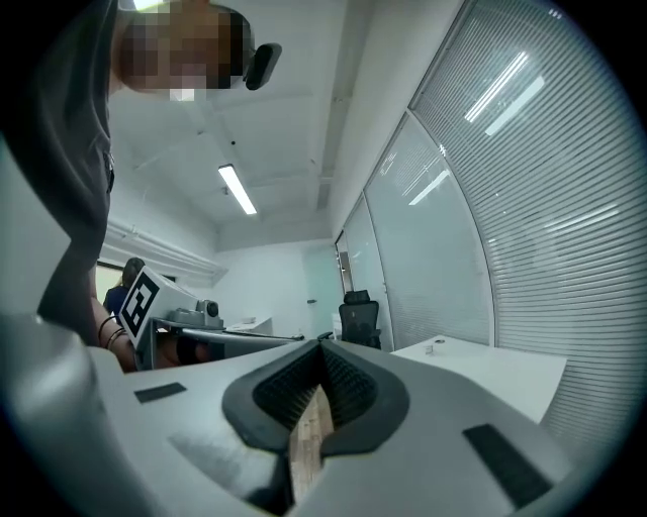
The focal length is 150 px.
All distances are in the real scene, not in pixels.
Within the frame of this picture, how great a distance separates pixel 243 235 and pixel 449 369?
170.77 inches

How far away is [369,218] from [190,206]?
353.8 cm

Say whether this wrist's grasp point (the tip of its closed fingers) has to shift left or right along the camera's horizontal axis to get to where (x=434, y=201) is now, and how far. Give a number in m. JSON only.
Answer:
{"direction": "right", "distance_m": 0.724}

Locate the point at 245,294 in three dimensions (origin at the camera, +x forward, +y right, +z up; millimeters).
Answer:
(3348, -1850, -705)

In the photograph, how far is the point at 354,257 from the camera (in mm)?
2535

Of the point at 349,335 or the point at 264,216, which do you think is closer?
the point at 349,335

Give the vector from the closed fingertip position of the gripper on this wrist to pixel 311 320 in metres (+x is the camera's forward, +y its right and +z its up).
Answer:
(3.273, -0.263, -1.233)

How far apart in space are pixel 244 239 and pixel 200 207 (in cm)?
130.6

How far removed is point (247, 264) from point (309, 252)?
1.575 meters

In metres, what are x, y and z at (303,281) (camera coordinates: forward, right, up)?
(3.575, -0.470, -0.397)

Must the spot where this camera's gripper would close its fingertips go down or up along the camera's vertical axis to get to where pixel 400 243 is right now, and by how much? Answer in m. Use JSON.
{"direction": "up", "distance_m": 0.237}

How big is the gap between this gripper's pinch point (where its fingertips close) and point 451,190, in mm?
1051

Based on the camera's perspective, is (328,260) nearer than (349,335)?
No

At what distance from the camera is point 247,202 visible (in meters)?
2.345

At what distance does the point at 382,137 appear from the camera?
1147mm

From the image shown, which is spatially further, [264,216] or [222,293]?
[264,216]

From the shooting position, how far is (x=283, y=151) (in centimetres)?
217.3

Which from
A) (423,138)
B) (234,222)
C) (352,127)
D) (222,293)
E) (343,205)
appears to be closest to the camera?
(423,138)

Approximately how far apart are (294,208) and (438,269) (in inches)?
150.75

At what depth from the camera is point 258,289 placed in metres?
3.412

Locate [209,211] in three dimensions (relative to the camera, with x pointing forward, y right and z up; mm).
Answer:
(3030, -2692, 1255)

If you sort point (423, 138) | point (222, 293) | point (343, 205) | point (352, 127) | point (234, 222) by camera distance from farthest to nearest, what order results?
point (234, 222) → point (222, 293) → point (343, 205) → point (352, 127) → point (423, 138)

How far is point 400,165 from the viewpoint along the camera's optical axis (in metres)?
1.060

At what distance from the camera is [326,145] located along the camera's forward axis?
2253 millimetres

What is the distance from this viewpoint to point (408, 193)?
3.456 feet

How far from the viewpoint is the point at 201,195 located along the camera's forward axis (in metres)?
2.479

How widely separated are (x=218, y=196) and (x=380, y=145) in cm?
313.6
